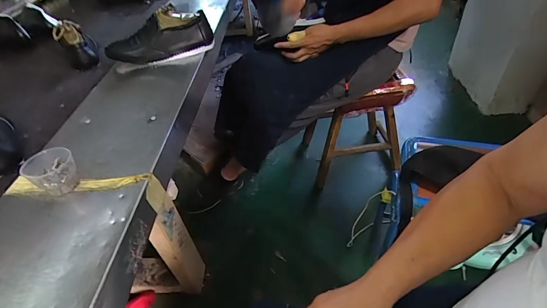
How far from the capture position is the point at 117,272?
1.234ft

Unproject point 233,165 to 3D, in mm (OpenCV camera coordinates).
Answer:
(-141, 42, 1091)

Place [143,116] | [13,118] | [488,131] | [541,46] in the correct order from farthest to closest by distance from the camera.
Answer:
[488,131] > [541,46] > [13,118] > [143,116]

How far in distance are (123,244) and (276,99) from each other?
0.676 meters

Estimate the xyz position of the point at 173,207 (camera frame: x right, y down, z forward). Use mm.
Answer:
(-263, 141, 820)

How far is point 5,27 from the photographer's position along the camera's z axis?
998mm

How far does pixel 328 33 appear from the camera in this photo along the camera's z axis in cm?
92.1

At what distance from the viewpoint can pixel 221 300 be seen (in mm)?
993

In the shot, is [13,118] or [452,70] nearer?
[13,118]

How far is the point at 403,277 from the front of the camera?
372mm

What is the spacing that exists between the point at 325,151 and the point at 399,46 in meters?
0.446

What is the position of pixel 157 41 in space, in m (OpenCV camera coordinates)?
(-0.286, -0.276, 0.765)

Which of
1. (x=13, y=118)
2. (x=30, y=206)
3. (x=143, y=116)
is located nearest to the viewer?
(x=30, y=206)

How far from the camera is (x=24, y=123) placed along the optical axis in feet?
2.230

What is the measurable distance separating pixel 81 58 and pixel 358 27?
0.764 metres

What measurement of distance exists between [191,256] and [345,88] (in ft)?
2.234

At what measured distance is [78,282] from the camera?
358mm

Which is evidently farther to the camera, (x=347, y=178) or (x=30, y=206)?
(x=347, y=178)

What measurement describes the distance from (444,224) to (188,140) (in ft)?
4.029

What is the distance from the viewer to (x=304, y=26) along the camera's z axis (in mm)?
958

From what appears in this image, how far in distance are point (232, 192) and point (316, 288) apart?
0.505 m

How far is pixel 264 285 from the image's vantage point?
103.8cm

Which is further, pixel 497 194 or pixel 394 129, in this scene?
pixel 394 129
